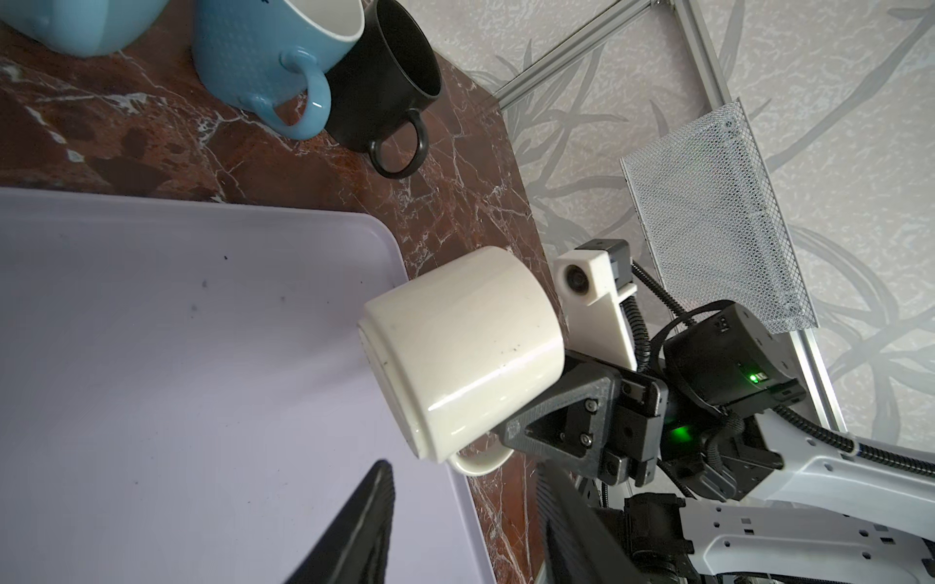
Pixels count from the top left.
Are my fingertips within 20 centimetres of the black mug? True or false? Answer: false
